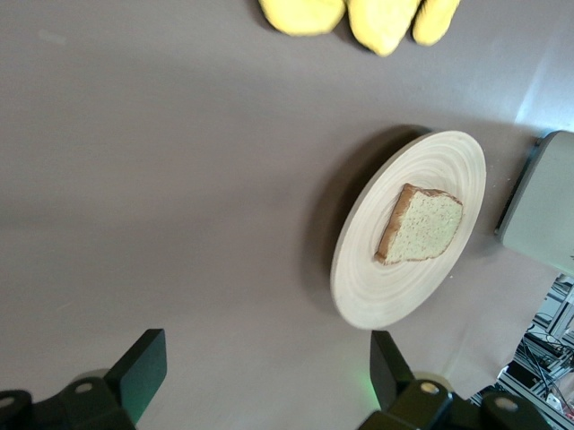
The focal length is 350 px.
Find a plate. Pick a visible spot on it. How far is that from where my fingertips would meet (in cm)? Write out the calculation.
Where the fingertips would meet: at (267, 350), depth ≈ 16.4 cm
Plate: at (375, 295), depth ≈ 50.7 cm
Ahead = object depth - fingertip depth = 50.7 - 16.4 = 34.3 cm
Right of the fingertips ≈ 13.5 cm
Down from the fingertips ≈ 4.9 cm
Distance = sqrt(ahead^2 + right^2 + down^2) = sqrt(34.3^2 + 13.5^2 + 4.9^2) = 37.2 cm
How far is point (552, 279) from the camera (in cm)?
116.6
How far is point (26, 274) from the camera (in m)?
0.254
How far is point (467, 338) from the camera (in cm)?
89.6
